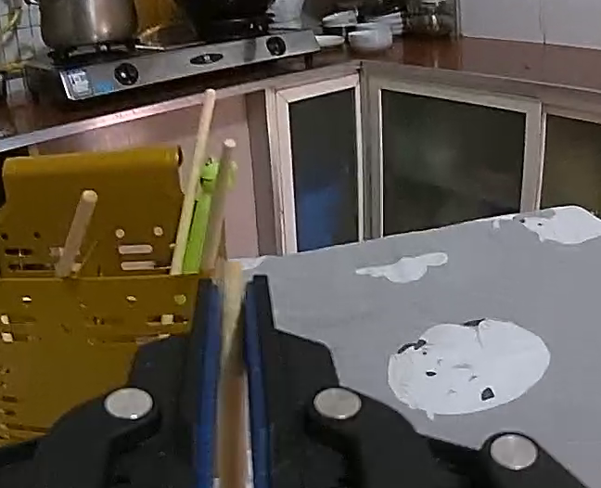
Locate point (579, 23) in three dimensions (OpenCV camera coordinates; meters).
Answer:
(0.874, -0.624, 1.506)

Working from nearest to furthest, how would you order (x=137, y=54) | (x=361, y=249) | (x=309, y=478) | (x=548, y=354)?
(x=309, y=478) → (x=548, y=354) → (x=361, y=249) → (x=137, y=54)

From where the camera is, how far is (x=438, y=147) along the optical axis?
144.3 cm

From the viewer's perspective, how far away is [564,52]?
57.95 inches

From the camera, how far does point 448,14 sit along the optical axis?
5.887 feet

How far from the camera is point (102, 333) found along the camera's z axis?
0.837 feet

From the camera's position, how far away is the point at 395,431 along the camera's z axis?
0.078 meters

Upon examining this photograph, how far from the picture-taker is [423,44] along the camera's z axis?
1.671 m

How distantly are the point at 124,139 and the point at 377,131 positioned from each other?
705mm

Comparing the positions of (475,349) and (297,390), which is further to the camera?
(475,349)

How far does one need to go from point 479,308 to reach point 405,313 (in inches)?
2.32

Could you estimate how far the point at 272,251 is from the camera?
1548 millimetres

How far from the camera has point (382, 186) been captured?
161.9 centimetres

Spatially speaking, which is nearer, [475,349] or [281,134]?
[475,349]

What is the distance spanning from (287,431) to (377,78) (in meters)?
1.487

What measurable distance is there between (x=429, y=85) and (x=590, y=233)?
931 mm

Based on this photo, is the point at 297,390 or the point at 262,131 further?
the point at 262,131

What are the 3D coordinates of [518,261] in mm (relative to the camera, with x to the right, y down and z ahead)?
(193, 20, 481)

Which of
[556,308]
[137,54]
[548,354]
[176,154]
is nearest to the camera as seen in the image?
[176,154]

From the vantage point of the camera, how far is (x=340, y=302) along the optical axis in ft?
1.451

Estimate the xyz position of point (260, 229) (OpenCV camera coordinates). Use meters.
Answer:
(-0.108, -0.039, 1.536)

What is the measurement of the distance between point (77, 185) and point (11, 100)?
1.201 m

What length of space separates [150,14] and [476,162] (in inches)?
40.79
